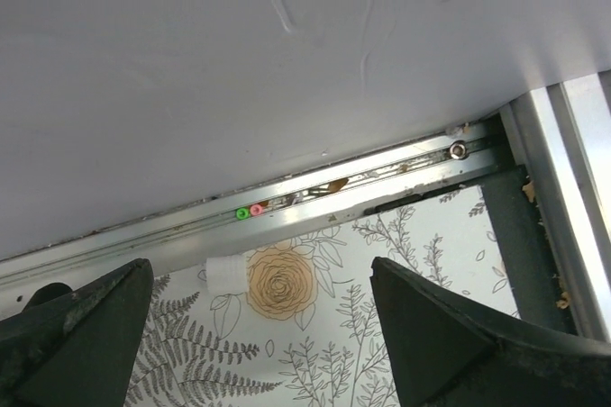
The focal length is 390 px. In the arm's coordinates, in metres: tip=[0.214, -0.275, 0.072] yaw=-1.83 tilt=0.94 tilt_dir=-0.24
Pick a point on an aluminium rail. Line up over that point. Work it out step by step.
Aluminium rail: pixel (256, 221)
Going straight down, the gripper lands at: (265, 261)
Offset right in the image ≈ -0.008 m
Offset up in the image ≈ 0.026 m
Image right, in the arm's axes = (cos(yaw), sin(yaw)) = (cos(-1.83), sin(-1.83)) = (-0.256, -0.967)
Image up, in the arm's axes = (-sin(yaw), cos(yaw)) = (0.967, -0.256)
Move = offset right × image right + offset up × image up = -0.008 × (-0.256, -0.967) + 0.026 × (0.967, -0.256) = (0.027, 0.001) m
Target = tip + move = (0.214, -0.275) + (0.027, 0.001) = (0.241, -0.274) m
Length of the move = √(0.027² + 0.001²) = 0.027 m
Lined up already (within 0.02 m)? 0.027 ≥ 0.02, so no
